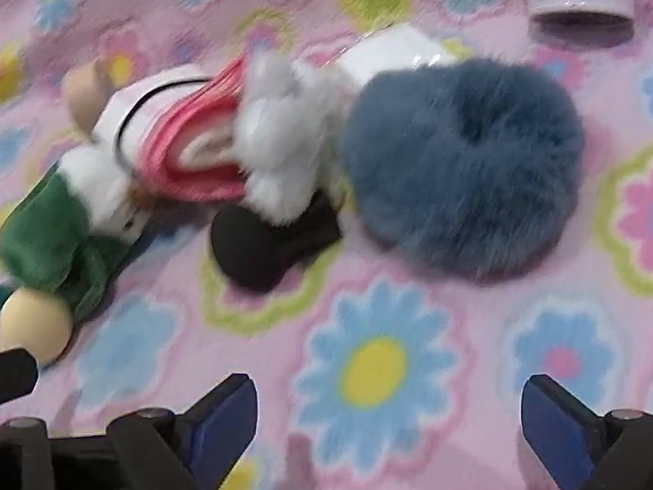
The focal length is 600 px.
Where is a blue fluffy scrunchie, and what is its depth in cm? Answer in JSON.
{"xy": [458, 160], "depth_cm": 22.0}
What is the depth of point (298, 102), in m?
0.240
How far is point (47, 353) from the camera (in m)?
0.247
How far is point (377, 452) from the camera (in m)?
0.200
